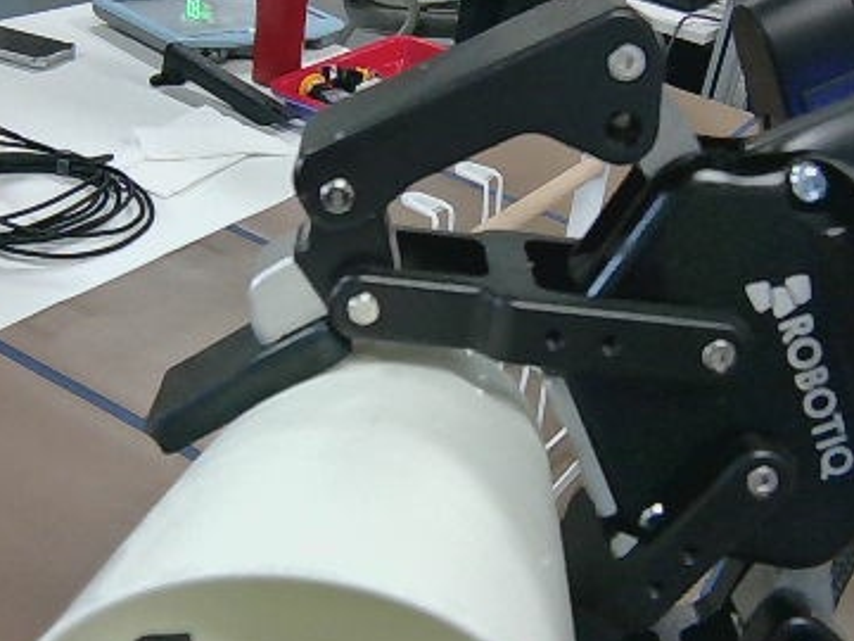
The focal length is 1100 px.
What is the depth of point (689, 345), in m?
0.178
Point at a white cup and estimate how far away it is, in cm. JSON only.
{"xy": [352, 554], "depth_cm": 12.9}
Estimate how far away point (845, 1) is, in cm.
24.7
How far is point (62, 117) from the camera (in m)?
1.235
